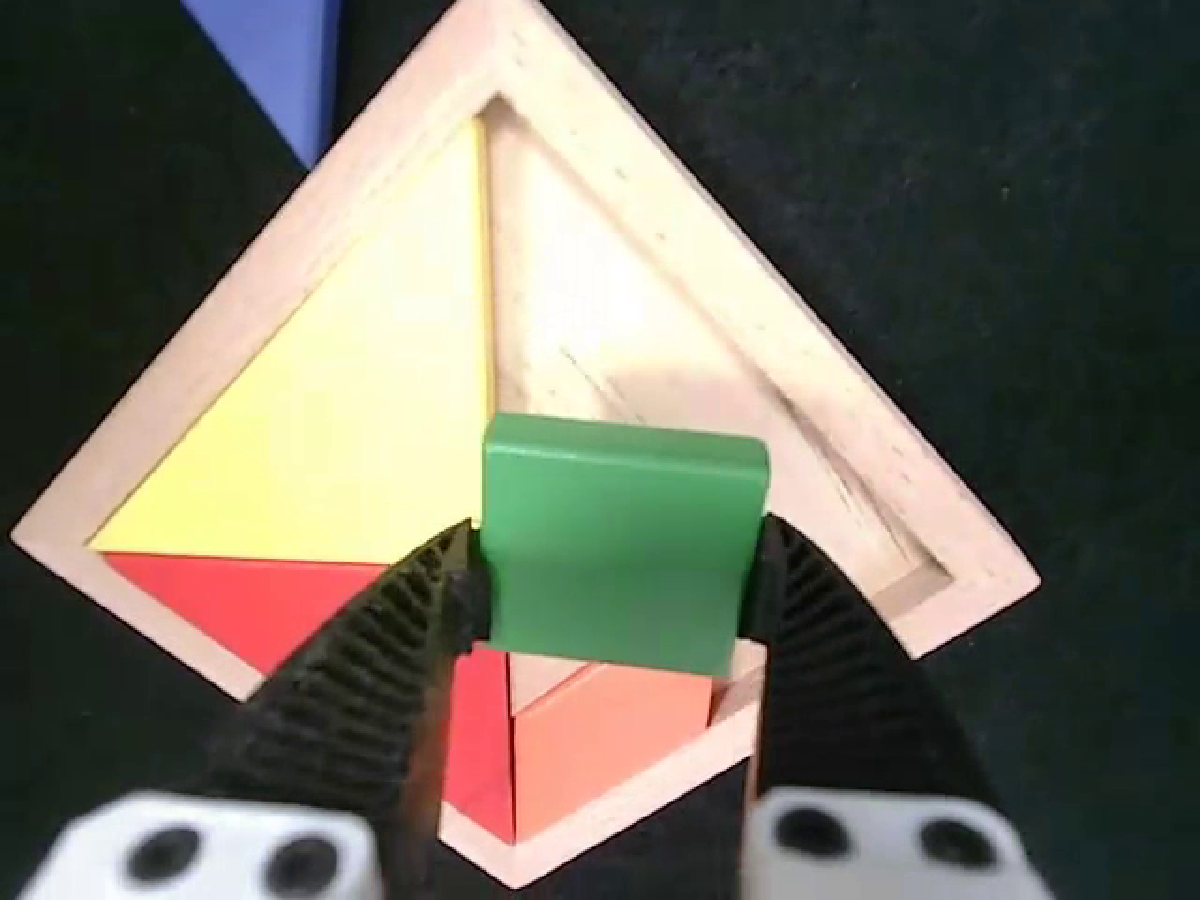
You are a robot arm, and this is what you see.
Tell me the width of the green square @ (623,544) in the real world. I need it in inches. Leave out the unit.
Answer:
1.5
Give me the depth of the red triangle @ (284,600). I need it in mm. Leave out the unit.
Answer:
153
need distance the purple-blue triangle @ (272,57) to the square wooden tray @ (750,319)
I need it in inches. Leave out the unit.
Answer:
3.0
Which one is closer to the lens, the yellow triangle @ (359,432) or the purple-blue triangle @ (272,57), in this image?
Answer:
purple-blue triangle
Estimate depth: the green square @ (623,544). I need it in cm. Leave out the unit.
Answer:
11.4
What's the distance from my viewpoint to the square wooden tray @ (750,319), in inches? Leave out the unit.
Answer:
5.0
